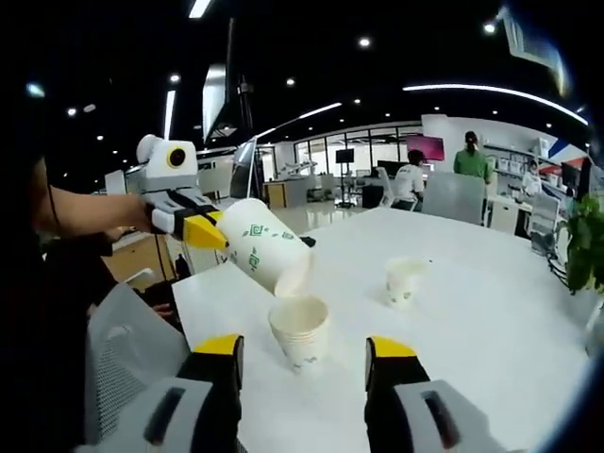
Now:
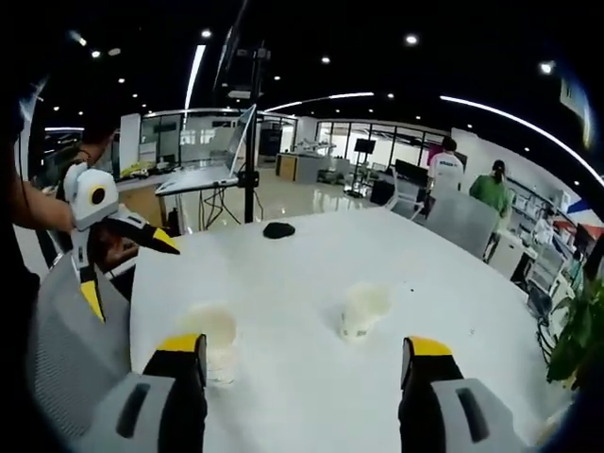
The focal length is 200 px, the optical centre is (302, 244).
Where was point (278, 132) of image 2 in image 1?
[259, 163]
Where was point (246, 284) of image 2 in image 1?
hidden
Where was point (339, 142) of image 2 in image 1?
[319, 159]
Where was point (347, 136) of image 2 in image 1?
[325, 151]
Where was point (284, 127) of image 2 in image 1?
[263, 157]
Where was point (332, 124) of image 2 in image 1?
[308, 142]
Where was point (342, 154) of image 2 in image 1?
[324, 170]
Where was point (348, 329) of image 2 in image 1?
[395, 296]
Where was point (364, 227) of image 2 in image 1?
[372, 225]
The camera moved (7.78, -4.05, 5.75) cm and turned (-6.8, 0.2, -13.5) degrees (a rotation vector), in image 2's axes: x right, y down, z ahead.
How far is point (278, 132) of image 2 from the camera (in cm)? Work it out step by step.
Match in image 1: (259, 163)
Lens distortion: too large to triangulate
Depth ≈ 536.5 cm
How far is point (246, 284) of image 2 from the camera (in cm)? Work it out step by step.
Match in image 1: hidden, so can't triangulate
Depth ≈ 39.9 cm
